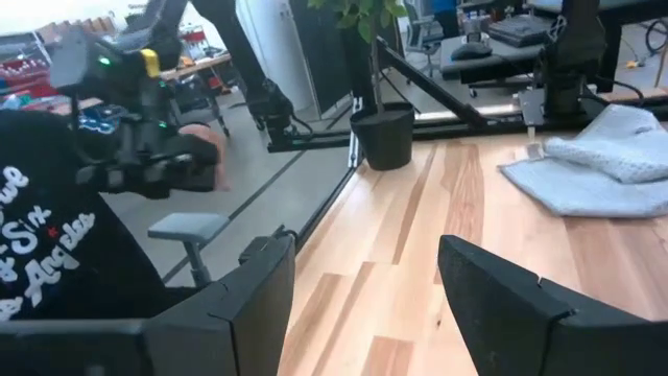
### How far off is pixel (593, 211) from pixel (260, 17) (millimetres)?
3970 millimetres

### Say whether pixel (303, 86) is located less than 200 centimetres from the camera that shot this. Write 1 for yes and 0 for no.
0

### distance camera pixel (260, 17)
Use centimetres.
Maybe 368.3 centimetres.

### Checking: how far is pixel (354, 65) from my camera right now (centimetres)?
Depth: 63.9 centimetres.

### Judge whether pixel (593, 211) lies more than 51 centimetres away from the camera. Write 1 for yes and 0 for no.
0

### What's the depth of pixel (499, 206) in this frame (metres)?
Depth: 0.449 metres.

